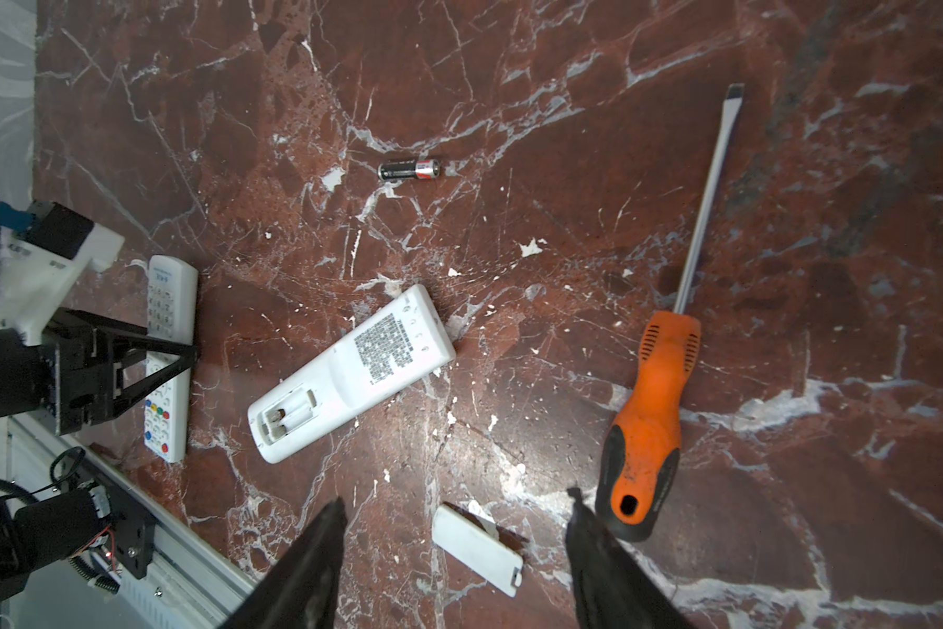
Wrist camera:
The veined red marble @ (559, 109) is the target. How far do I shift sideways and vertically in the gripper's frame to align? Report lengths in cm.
Move 6.2 cm right and 9.6 cm up.

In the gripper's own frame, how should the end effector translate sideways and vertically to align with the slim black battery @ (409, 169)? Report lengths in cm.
Move 2.3 cm left and 6.5 cm up.

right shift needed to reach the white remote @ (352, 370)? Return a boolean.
False

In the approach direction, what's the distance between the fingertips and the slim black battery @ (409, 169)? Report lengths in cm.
Around 17.7 cm forward.

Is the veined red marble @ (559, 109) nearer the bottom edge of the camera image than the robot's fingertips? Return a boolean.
False.

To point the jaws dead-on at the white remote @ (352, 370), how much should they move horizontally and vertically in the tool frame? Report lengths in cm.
Move 6.3 cm left and 4.8 cm down.

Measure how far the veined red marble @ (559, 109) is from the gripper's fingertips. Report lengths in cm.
Around 19.4 cm, I'd say.

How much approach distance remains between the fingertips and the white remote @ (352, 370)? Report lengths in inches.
Around 5.3 in to go.

